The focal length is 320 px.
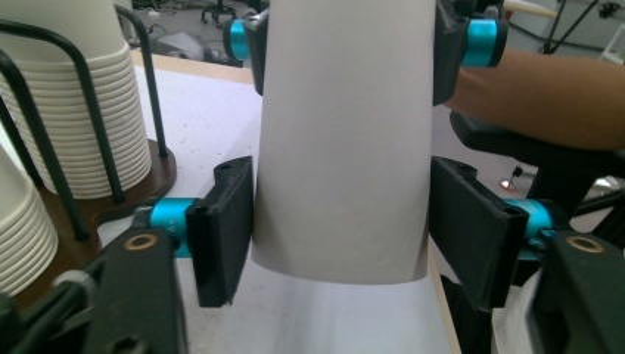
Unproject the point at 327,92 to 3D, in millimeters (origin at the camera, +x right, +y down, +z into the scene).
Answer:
(4, -23, 87)

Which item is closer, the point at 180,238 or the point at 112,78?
the point at 180,238

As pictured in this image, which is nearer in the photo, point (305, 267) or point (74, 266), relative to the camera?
point (305, 267)

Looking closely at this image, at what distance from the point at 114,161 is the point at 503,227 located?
242mm

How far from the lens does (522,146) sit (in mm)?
313

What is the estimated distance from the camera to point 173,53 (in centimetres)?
175.1

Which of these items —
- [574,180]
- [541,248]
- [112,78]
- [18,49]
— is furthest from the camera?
[574,180]

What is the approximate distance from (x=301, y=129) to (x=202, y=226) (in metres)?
0.037

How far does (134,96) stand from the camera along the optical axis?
0.228m

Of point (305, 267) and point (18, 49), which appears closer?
point (305, 267)

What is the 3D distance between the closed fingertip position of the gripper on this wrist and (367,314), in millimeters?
125

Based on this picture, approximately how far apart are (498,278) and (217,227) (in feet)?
0.224

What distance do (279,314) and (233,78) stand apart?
398mm

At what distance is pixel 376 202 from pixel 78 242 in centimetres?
20.7

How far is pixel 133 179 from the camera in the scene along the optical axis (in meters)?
0.248

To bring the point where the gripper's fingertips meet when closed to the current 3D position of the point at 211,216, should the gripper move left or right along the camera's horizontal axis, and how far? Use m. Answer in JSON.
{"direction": "left", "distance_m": 0.033}

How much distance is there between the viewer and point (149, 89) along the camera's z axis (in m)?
0.254

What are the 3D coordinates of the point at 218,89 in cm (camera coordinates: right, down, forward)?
(-13.2, -12.4, 45.2)

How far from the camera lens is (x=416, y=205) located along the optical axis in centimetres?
9.3

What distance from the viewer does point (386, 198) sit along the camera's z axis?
89 mm

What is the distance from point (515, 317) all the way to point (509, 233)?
248 millimetres

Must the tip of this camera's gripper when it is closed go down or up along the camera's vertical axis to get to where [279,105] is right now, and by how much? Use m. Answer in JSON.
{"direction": "up", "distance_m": 0.028}

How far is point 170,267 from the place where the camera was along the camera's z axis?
2.42 inches

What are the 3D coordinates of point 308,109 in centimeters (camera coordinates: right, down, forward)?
(-0.1, -1.9, 8.8)

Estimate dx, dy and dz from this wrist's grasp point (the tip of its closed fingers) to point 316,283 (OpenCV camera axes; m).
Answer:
(-0.007, 0.065, 0.105)

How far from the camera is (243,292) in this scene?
0.205 meters

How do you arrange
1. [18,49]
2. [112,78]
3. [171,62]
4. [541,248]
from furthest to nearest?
1. [171,62]
2. [112,78]
3. [18,49]
4. [541,248]
